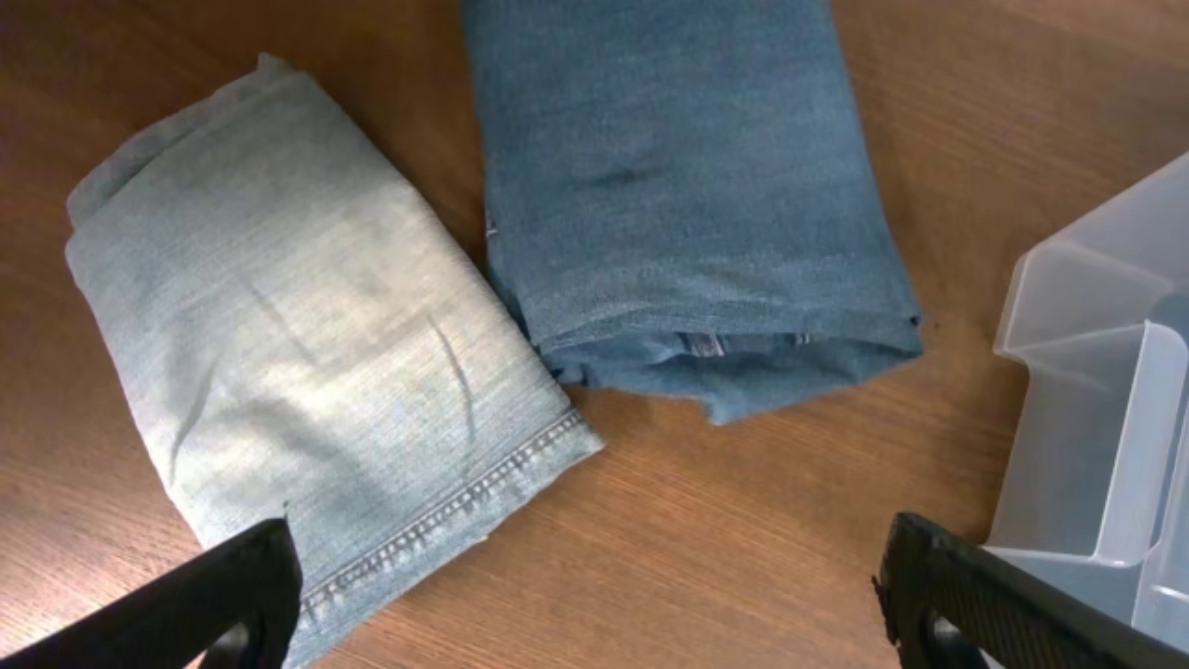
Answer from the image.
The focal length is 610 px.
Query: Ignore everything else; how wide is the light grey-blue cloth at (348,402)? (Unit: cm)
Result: I'd say 15.8 cm.
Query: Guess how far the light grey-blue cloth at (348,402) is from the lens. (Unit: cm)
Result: It's roughly 26.6 cm from the lens.
